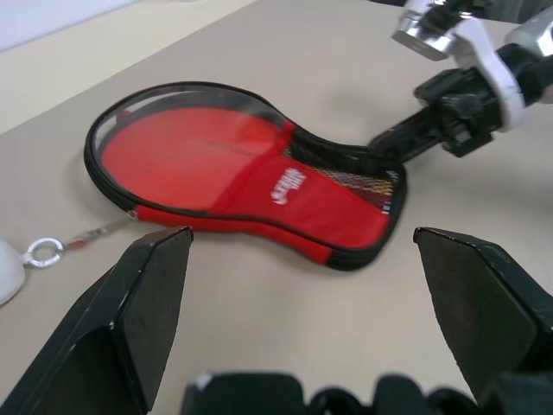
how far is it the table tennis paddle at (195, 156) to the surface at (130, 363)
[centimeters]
24.4 cm

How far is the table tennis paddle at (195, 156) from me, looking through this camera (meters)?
0.290 m

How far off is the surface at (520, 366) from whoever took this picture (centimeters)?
6.2 cm

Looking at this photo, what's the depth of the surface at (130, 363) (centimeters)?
6.2 cm

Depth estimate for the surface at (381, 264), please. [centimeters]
24.2 cm

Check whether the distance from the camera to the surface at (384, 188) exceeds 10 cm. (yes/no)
yes

